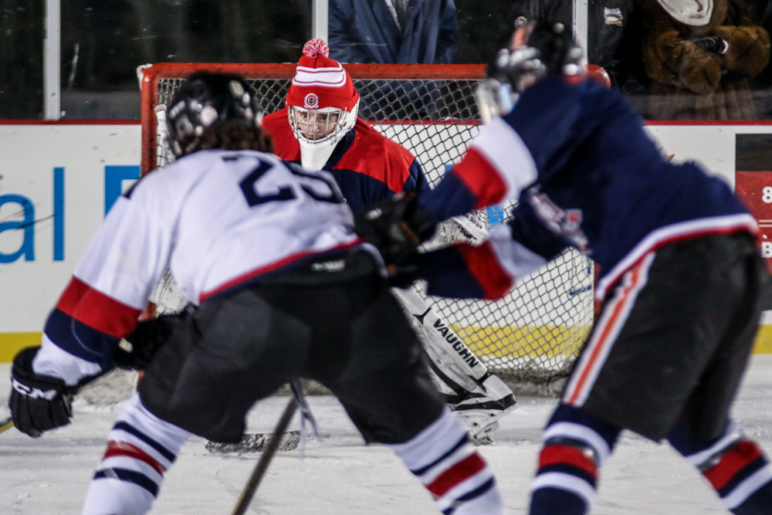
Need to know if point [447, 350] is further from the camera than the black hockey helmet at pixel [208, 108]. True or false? True
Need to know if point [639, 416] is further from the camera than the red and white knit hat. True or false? False
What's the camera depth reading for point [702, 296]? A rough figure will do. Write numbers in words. Two hundred seventy-four centimetres
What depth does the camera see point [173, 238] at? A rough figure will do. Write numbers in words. Two hundred eighty-three centimetres
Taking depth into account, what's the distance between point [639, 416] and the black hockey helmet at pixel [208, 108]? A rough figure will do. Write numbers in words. One hundred nineteen centimetres
